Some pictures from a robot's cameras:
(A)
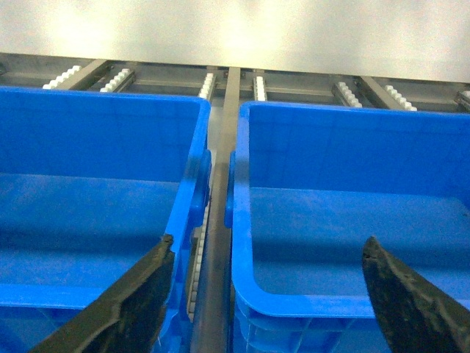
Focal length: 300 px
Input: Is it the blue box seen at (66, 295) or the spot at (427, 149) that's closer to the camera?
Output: the blue box seen at (66, 295)
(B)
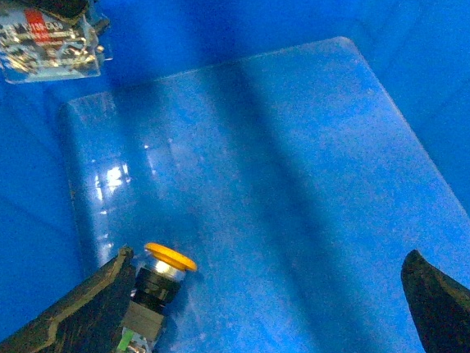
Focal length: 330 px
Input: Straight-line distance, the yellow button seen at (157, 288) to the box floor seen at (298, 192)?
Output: around 13.8 cm
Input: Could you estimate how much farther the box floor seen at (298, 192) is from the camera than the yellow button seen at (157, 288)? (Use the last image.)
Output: around 6.8 cm
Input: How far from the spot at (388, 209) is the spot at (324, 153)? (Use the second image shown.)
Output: around 7.1 cm
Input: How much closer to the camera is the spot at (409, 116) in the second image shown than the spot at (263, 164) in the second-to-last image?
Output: 18.5 cm
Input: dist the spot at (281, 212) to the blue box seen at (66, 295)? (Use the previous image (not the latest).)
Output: around 34.6 cm
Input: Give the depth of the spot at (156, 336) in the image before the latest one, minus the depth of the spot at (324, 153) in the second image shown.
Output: -20.6 cm
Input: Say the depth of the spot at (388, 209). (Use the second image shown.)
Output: around 27.3 cm
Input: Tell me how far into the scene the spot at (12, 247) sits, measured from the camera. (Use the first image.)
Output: around 41.0 cm
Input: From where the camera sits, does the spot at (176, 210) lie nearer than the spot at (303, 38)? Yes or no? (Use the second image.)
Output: yes
